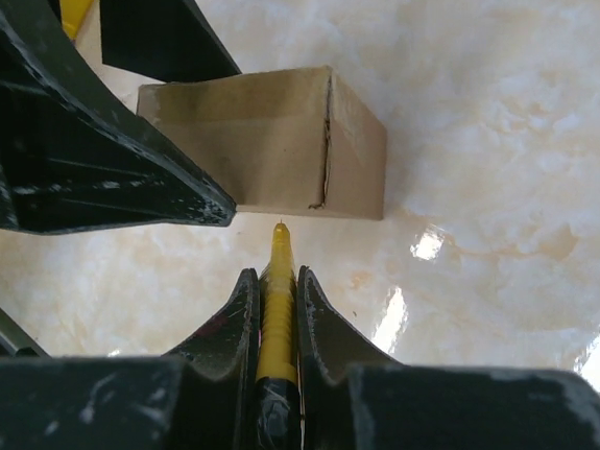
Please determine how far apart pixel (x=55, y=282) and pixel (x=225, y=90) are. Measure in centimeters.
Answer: approximately 30.5 cm
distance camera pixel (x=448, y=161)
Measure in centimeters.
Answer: approximately 24.6 cm
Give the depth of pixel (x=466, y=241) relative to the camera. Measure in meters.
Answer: approximately 0.239 m
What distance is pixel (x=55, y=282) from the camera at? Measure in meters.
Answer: approximately 0.388 m
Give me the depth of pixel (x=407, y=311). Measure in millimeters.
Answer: approximately 251 mm
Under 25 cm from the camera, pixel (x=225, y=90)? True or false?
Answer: true
